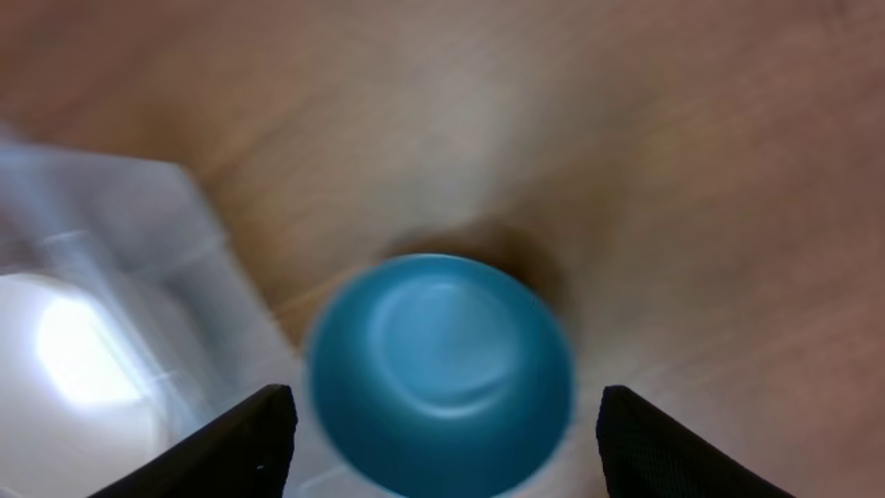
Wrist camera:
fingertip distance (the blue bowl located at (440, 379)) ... 25.5 centimetres
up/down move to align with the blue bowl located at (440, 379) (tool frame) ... down 16.2 centimetres
